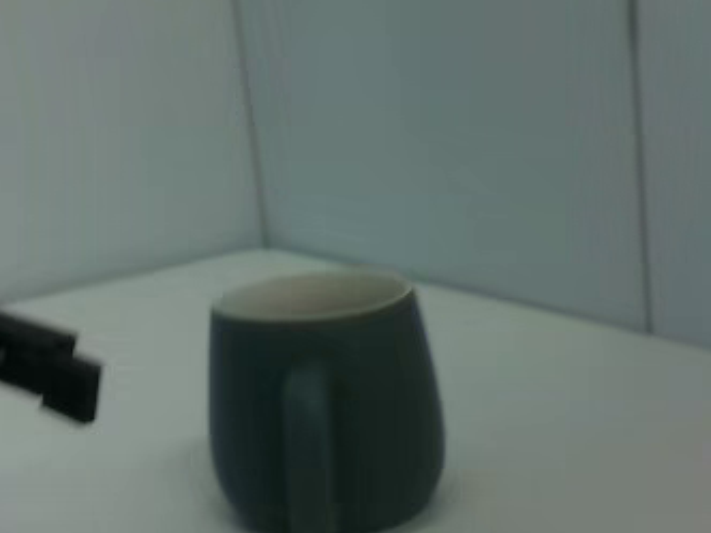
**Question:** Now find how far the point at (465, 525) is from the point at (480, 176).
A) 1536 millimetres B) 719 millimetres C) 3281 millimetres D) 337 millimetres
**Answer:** D)

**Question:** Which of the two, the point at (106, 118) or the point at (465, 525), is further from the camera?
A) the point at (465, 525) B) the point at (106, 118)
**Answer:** B)

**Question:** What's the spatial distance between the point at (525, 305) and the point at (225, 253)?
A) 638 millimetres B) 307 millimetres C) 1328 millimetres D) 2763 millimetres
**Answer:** B)

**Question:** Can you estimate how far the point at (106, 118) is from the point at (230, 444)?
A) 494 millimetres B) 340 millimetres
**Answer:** A)

